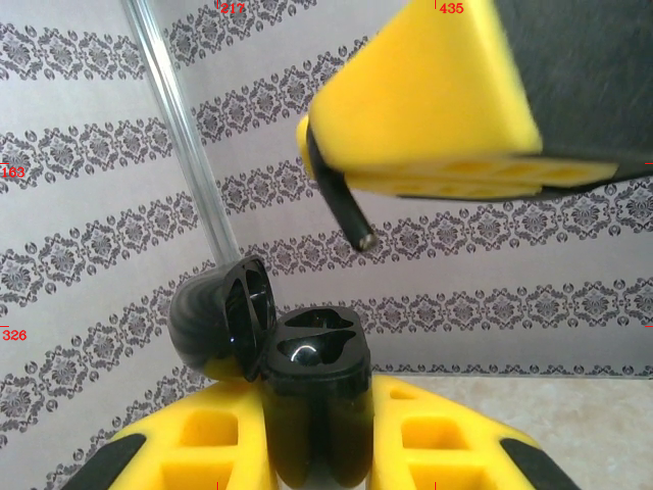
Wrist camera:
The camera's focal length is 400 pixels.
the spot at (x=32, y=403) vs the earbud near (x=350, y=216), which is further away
the spot at (x=32, y=403)

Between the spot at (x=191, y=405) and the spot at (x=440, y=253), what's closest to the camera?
The spot at (x=191, y=405) is closest.

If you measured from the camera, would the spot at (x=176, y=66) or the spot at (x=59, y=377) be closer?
The spot at (x=59, y=377) is nearer the lens.

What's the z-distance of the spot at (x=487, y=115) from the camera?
About 66 millimetres from the camera.

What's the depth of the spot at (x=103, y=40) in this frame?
Maybe 627 millimetres.

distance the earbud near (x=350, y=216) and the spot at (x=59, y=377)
Around 572 millimetres.

